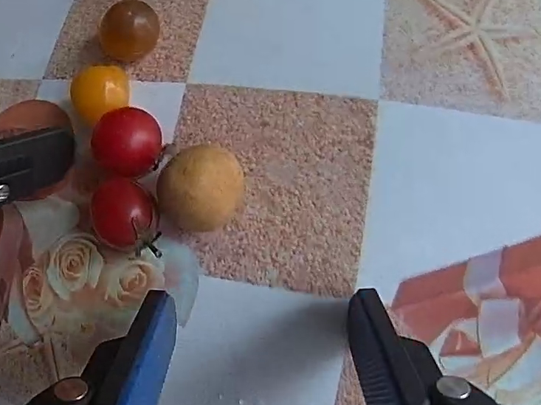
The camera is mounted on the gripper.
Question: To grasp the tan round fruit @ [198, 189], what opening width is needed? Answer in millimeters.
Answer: 24 millimeters

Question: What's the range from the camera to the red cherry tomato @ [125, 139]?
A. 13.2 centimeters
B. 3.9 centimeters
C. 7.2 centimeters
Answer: A

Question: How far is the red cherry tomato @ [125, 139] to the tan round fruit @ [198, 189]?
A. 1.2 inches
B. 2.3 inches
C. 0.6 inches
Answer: A

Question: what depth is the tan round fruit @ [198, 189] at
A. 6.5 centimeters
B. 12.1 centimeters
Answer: B

